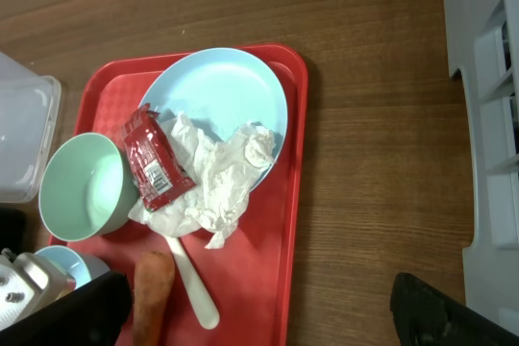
- Out of the pale blue plate at pixel (219, 86) and the red wrapper, which is farther from where the gripper's fingertips are?
- the pale blue plate
- To bring the red wrapper to the red tray at pixel (245, 269), is the motion to the right or to the left in the image?
- right
- Compared to the red tray at pixel (245, 269), which way vertically is the red wrapper in the image, down or up?
- up
